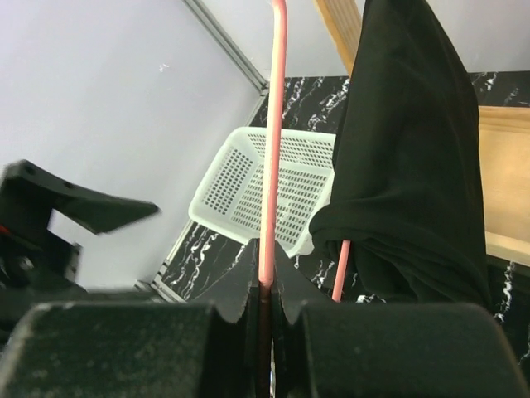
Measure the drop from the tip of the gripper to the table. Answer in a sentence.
I'd estimate 46.0 centimeters.

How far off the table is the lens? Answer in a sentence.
The camera is at 57.4 centimeters.

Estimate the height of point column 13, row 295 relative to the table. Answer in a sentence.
It's 47.5 centimeters up.

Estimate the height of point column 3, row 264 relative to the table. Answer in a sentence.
It's 48.8 centimeters up.

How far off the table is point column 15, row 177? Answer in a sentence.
Its height is 50.8 centimeters.

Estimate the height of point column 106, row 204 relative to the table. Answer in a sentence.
It's 43.7 centimeters up.

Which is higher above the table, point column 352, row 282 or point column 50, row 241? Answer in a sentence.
Point column 50, row 241 is higher.

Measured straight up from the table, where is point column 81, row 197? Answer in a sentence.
Its height is 45.7 centimeters.

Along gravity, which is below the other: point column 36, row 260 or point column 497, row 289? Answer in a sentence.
It's point column 497, row 289.

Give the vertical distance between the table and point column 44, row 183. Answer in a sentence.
It's 48.8 centimeters up.

